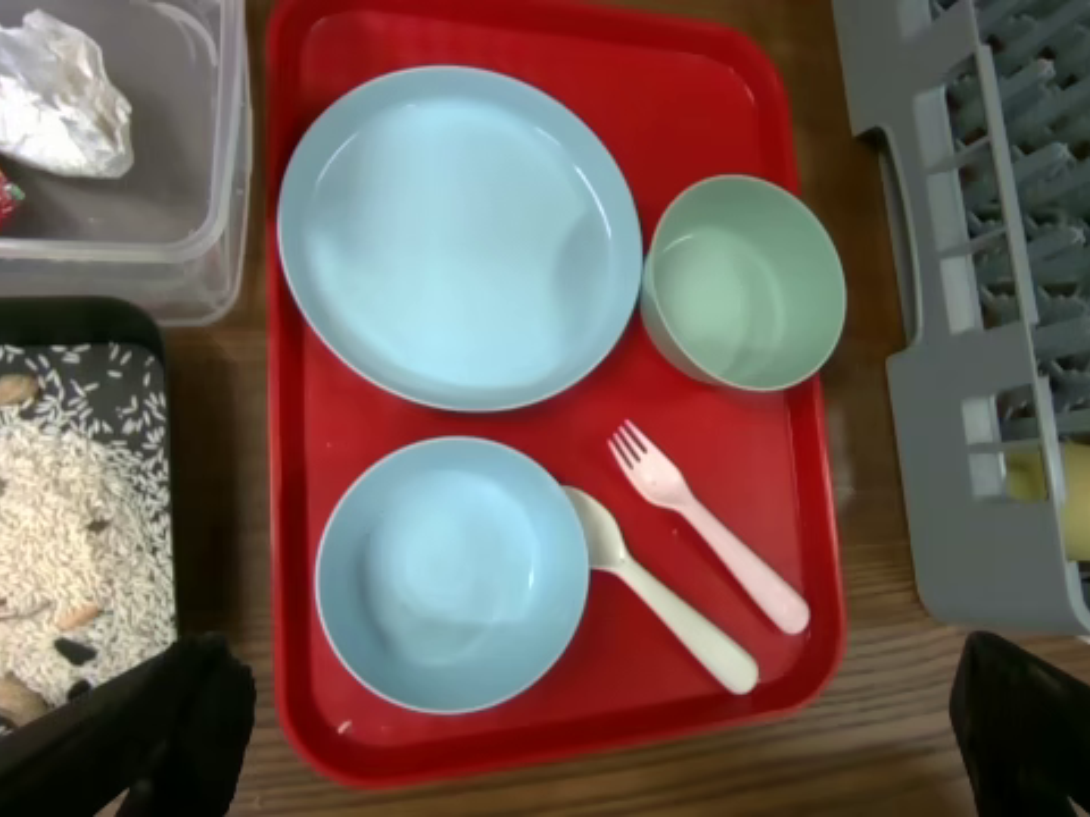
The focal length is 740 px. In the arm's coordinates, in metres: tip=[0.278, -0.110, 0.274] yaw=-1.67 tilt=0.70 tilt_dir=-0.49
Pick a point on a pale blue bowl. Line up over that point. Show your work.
Pale blue bowl: pixel (453, 545)
Spot straight below the gripper: (421, 577)
Gap right in the picture ≈ 0.015 m
Gap up in the picture ≈ 0.016 m
Picture right, in the arm's axes = (cos(yaw), sin(yaw)) = (cos(-1.67), sin(-1.67)) = (-0.099, -0.995)
Picture up, in the arm's axes = (-sin(yaw), cos(yaw)) = (0.995, -0.099)
Move = gap right × picture right + gap up × picture up = 0.015 × (-0.099, -0.995) + 0.016 × (0.995, -0.099) = (0.014, -0.017) m
Target = tip + move = (0.278, -0.110) + (0.014, -0.017) = (0.292, -0.127) m
Distance to move = √(0.014² + (-0.017)²) = 0.022 m
Lined up before moving (within 0.02 m)? 0.022 ≥ 0.02, so no
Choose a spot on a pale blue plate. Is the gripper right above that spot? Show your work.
Pale blue plate: pixel (462, 237)
Spot straight below the gripper: (421, 577)
Gap right in the picture ≈ 0.011 m
Gap up in the picture ≈ 0.178 m
Picture right, in the arm's axes = (cos(yaw), sin(yaw)) = (cos(-1.67), sin(-1.67)) = (-0.099, -0.995)
Picture up, in the arm's axes = (-sin(yaw), cos(yaw)) = (0.995, -0.099)
Move = gap right × picture right + gap up × picture up = 0.011 × (-0.099, -0.995) + 0.178 × (0.995, -0.099) = (0.176, -0.029) m
Target = tip + move = (0.278, -0.110) + (0.176, -0.029) = (0.454, -0.139) m
Distance to move = √(0.176² + (-0.029)²) = 0.178 m
Lined up (within 0.02 m)? 0.178 ≥ 0.02, so no
